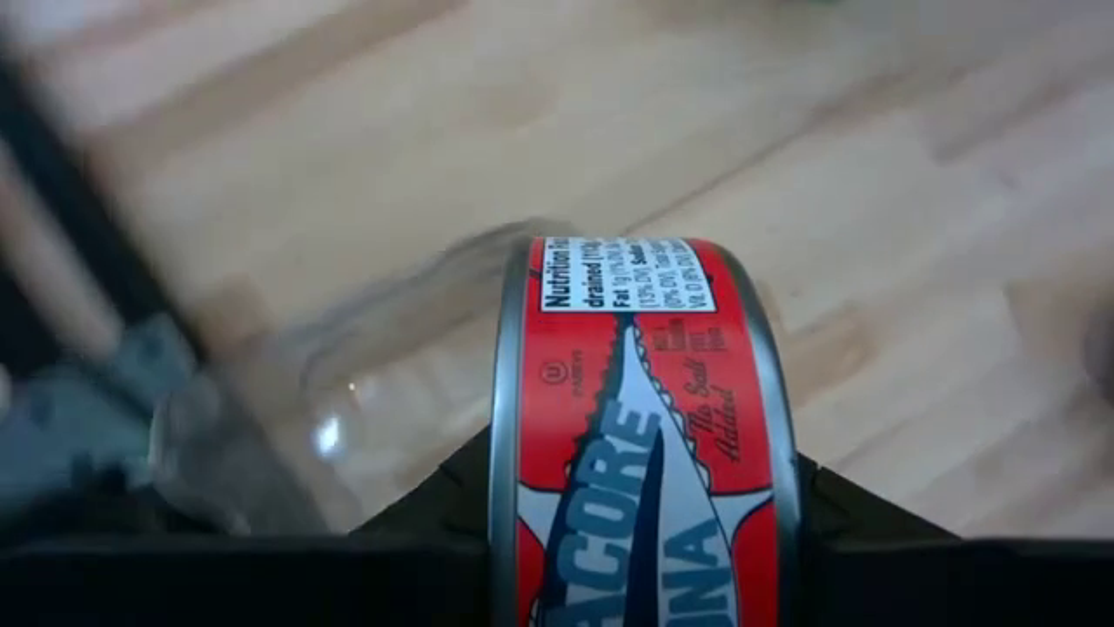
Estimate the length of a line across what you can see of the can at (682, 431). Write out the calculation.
Physical size: about 3.5 cm
Endpoints: (493, 430), (791, 432)
Apparent size = sqrt((791 - 493)^2 + (432 - 430)^2) = 298 px
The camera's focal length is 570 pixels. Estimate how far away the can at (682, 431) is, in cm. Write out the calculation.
Distance = focal length * physical size / apparent size = 570 * 3.5 / 298 = 6.7 cm
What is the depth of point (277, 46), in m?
0.272
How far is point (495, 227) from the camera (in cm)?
30.0
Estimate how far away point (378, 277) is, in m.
0.293
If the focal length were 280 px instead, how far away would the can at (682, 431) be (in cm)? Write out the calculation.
Distance = focal length * physical size / apparent size = 280 * 3.5 / 298 = 3.3 cm
